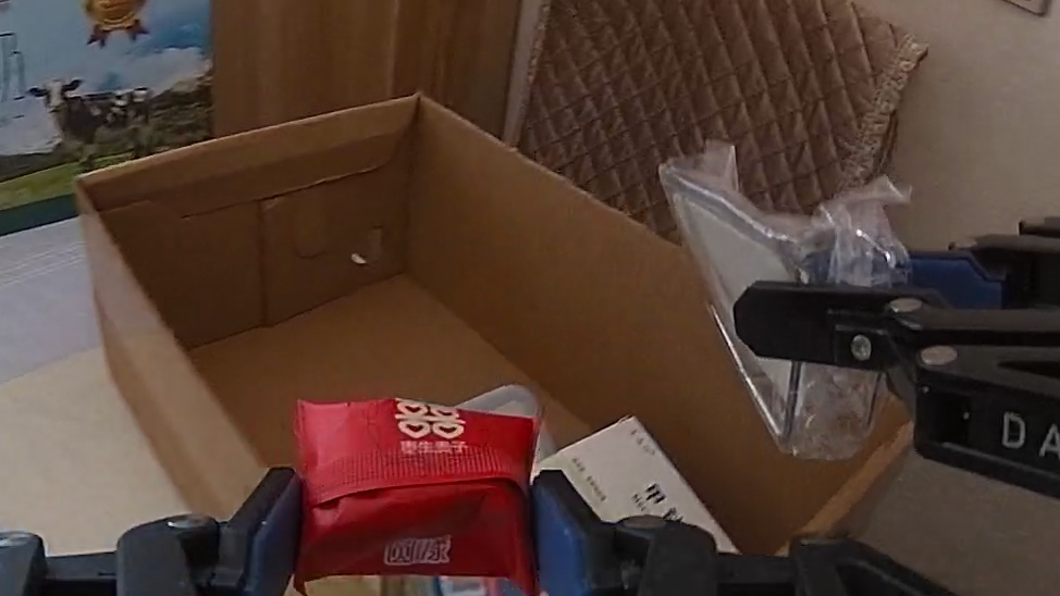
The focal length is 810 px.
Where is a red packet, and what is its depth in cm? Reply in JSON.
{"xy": [414, 480], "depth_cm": 14.4}
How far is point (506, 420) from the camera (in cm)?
15.8
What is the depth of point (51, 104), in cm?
52.0
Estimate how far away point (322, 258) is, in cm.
49.1
